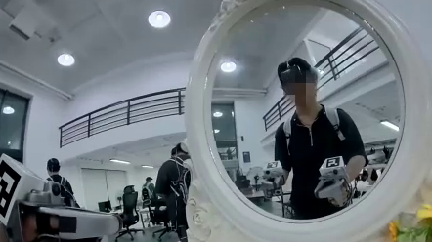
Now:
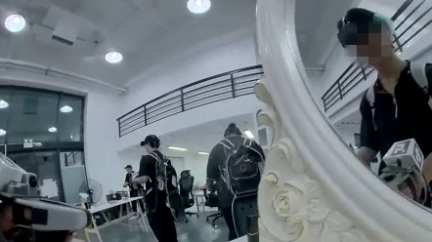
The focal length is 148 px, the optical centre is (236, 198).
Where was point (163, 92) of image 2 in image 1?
[110, 102]
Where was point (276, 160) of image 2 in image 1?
[194, 191]
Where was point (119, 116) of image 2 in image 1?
[62, 124]
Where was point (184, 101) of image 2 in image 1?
[130, 114]
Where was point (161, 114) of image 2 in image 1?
[106, 125]
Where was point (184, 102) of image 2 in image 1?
[130, 115]
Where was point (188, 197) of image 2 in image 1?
[132, 214]
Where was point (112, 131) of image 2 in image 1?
[53, 140]
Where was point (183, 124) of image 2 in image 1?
[127, 137]
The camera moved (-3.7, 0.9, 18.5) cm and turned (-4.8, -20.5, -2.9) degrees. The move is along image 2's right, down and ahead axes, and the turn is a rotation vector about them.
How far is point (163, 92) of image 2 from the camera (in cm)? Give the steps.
In image 1: (110, 102)
Lens distortion: too large to triangulate
Depth by eye ≈ 342.6 cm
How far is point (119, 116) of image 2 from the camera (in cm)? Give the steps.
In image 1: (62, 124)
Lens distortion: too large to triangulate
Depth by eye ≈ 390.3 cm
